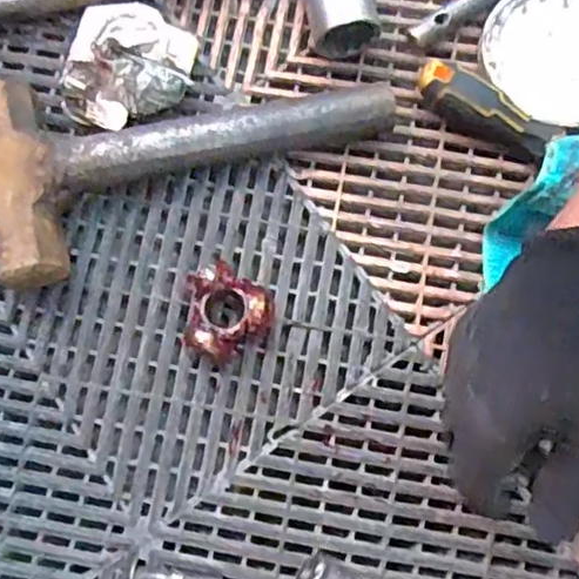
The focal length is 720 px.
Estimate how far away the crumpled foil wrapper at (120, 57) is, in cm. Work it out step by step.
Edge pixels: (63, 66), (194, 65)
Real size ≈ 8.3 cm
Apparent size = √((194 − 63)² + (66 − 65)²) = 131 px
Depth = focal length × real size / apparent size = 720 × 8.3 / 131 = 45.6 cm
